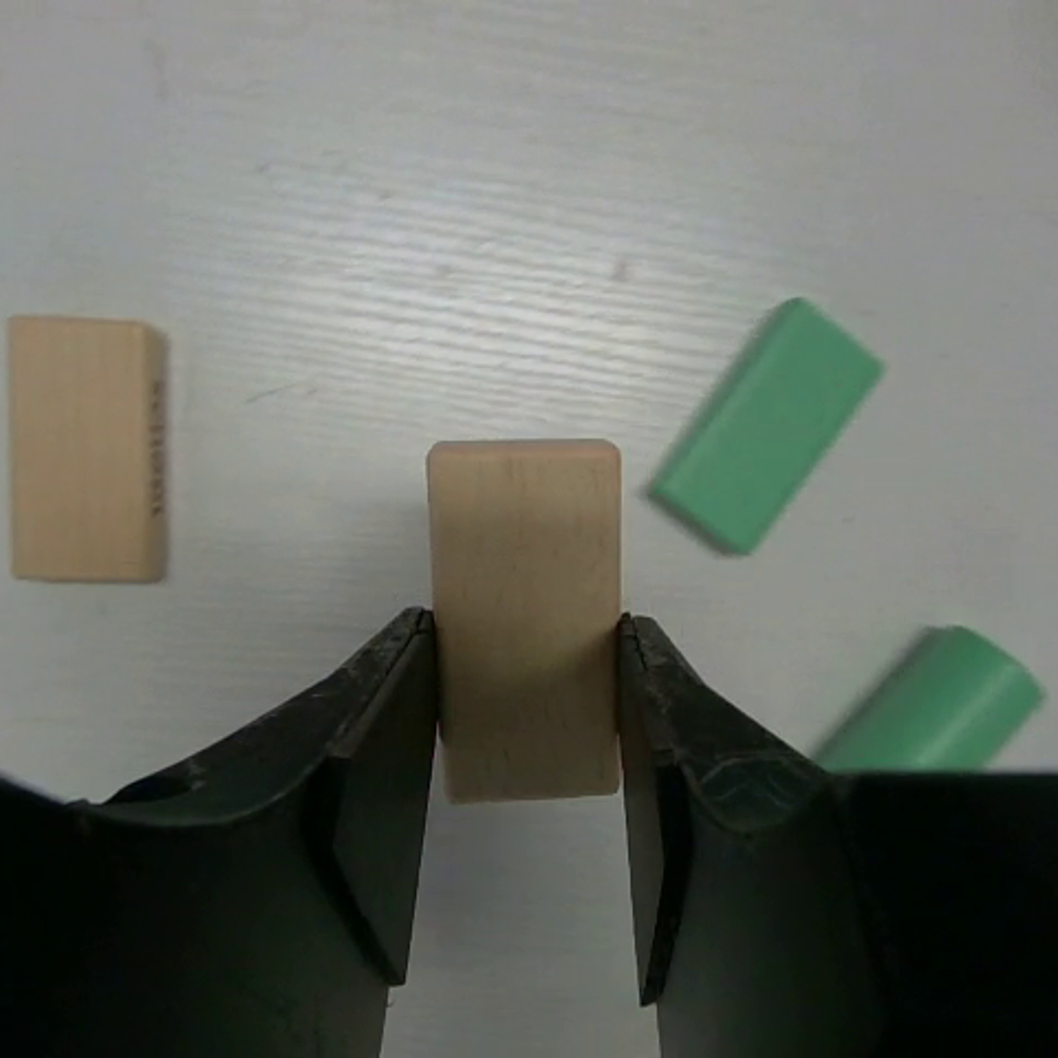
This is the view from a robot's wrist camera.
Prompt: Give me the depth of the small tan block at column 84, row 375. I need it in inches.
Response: 7.6

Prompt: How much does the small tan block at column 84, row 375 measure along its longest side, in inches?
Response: 2.3

